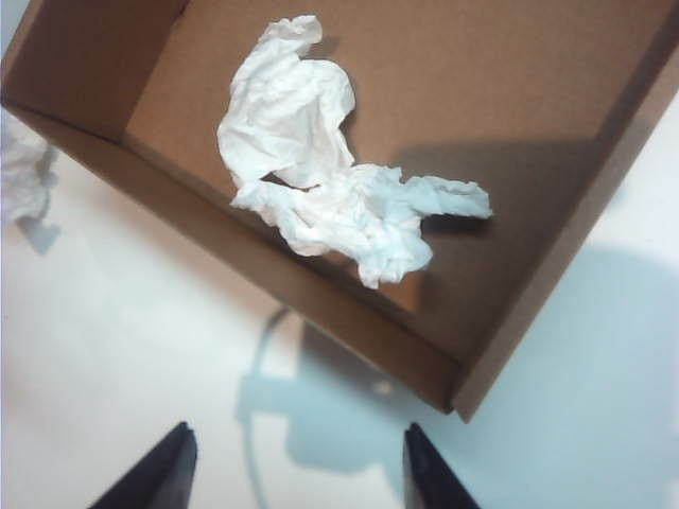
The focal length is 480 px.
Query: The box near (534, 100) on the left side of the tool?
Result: No
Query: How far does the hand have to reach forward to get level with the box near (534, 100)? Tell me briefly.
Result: 11.6 cm.
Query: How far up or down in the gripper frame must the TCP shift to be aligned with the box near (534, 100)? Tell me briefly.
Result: Should be 3.8 cm up.
